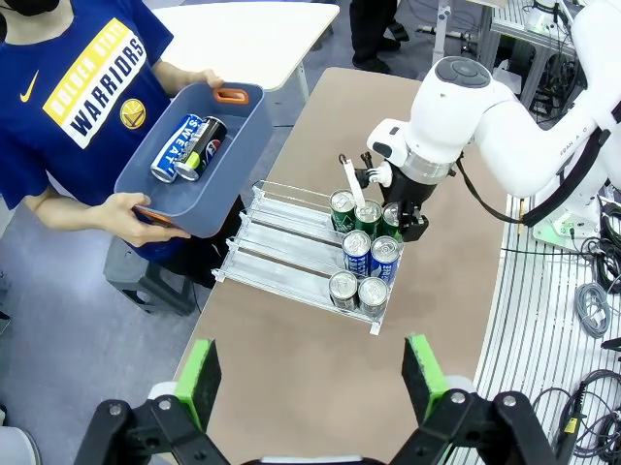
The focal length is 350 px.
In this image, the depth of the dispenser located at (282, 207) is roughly 32.6 inches.
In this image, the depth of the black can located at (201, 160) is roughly 23.1 inches.
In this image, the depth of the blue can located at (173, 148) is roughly 23.0 inches.
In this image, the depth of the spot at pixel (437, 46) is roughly 64.2 inches.
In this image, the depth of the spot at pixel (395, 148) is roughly 18.8 inches.
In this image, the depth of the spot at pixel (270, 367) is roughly 26.8 inches.
